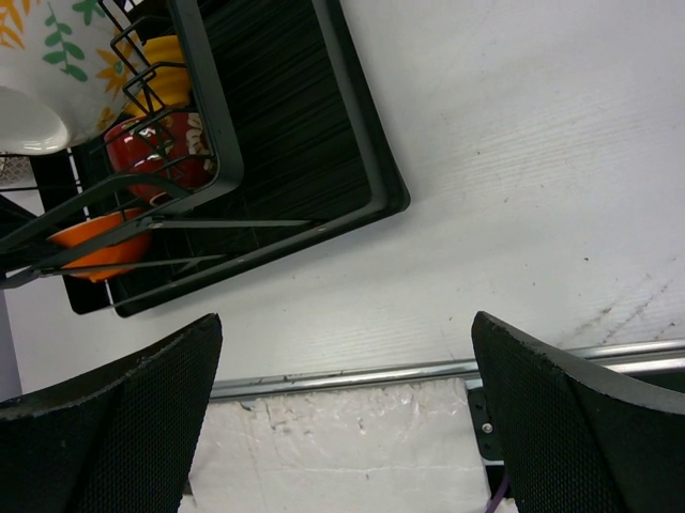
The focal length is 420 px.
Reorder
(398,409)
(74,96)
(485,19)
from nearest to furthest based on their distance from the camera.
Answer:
(74,96) → (485,19) → (398,409)

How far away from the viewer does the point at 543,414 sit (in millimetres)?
95

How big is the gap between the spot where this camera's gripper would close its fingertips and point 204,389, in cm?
5.3

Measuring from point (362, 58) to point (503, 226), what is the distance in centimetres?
22.8

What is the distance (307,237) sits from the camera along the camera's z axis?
39.9 centimetres

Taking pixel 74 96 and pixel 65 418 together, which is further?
pixel 74 96

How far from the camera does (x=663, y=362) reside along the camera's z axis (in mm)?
351

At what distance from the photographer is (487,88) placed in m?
0.392

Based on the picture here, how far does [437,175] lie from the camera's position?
1.365 feet

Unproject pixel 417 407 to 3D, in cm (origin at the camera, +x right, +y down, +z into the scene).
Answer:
(6.9, 14.9, 43.3)

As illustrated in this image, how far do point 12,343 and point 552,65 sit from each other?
911mm

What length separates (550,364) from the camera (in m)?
0.095

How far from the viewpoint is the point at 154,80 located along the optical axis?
404mm

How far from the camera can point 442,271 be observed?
1.378ft

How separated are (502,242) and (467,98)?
0.141m

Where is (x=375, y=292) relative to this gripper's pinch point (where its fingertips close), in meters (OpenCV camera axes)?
(0.027, 0.013, 0.301)

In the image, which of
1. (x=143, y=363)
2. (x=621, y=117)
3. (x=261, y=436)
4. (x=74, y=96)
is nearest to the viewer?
(x=143, y=363)

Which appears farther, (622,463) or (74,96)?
(74,96)

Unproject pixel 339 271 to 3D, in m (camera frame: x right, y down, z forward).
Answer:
(-0.012, 0.010, 0.465)

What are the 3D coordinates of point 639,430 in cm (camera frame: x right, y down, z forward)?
(4.4, 2.6, 6.4)

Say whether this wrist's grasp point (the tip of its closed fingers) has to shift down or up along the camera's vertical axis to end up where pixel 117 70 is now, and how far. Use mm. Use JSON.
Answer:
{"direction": "up", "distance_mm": 119}

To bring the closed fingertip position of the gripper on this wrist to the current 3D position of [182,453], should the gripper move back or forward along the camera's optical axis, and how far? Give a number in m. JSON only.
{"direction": "back", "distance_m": 0.037}

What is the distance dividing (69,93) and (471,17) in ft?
1.146

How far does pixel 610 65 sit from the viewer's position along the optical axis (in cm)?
35.2

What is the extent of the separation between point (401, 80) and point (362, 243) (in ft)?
0.559

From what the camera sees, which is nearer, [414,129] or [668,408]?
[668,408]
